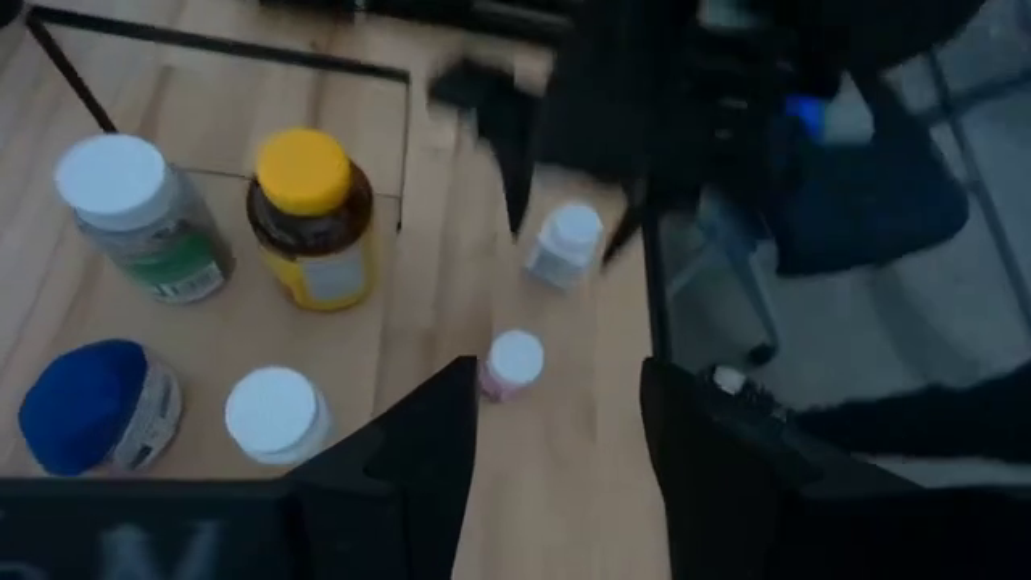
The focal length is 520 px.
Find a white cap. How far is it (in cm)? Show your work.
Position in the image: (116, 187)
Edges: (99, 136), (130, 229)
Size in pixels = √((130 - 99)² + (229 - 136)²) = 98 px
Actual size ≈ 5.4 cm
Distance from the camera = focal length · actual size / size in pixels = 520 · 5.4 / 98 = 28.7 cm
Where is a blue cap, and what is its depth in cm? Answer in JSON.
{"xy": [81, 401], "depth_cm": 24.6}
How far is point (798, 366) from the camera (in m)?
1.44
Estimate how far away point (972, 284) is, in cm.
173.0
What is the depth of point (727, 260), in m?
1.51
